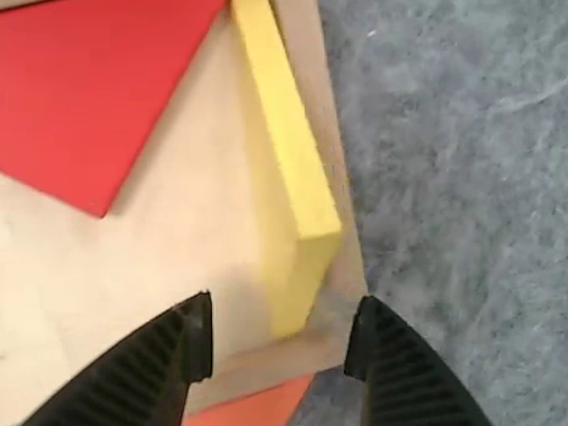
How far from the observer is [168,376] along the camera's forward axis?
99 millimetres

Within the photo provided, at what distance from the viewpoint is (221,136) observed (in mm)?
144

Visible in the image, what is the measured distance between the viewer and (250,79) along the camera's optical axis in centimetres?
13.4

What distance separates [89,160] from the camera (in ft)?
0.42

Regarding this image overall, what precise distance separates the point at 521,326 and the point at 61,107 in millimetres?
163

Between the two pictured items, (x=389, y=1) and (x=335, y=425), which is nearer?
(x=389, y=1)

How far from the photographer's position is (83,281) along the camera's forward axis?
0.14m

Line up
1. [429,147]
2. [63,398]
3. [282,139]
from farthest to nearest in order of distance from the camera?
1. [429,147]
2. [282,139]
3. [63,398]

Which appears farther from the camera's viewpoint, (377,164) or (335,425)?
(335,425)

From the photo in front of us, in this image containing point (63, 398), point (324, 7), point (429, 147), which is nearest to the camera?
point (63, 398)

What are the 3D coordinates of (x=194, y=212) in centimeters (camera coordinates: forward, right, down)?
(14.7, -2.4, 0.0)

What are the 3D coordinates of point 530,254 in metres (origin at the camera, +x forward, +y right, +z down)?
(0.190, 0.081, 0.014)

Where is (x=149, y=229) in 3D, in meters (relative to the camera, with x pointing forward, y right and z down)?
(0.145, -0.036, 0.004)

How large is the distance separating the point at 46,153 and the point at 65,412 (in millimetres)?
63

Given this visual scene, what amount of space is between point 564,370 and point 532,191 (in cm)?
7.2

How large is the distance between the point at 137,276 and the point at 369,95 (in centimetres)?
8.2

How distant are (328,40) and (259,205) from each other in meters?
0.05

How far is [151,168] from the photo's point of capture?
0.462 ft

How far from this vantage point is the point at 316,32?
0.14 meters

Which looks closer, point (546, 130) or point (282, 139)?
point (282, 139)

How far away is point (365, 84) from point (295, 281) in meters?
0.06

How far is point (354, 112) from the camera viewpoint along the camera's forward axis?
158 mm

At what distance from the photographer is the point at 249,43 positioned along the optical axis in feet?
0.44
